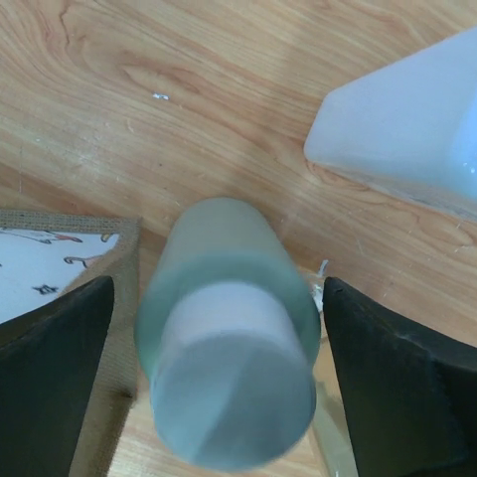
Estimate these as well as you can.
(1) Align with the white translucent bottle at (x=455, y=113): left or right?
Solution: right
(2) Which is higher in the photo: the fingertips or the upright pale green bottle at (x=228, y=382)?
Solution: The fingertips.
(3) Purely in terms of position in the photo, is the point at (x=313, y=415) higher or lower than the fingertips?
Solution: Lower.
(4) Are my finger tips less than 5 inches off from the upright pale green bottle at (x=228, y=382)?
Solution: Yes.
